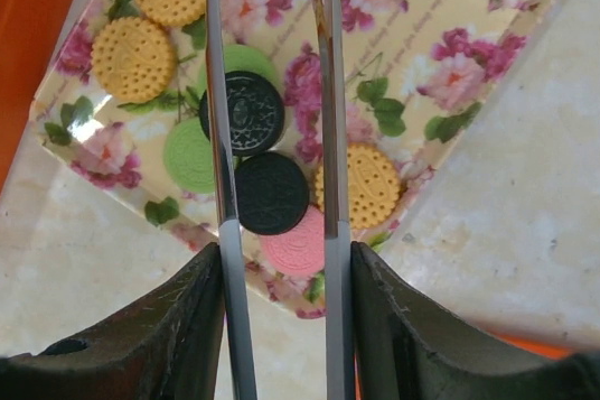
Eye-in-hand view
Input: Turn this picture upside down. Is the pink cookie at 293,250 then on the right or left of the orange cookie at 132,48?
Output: Left.
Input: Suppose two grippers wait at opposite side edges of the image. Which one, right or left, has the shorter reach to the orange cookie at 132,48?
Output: Left.
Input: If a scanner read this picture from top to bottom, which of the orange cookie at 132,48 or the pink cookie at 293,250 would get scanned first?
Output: The orange cookie.
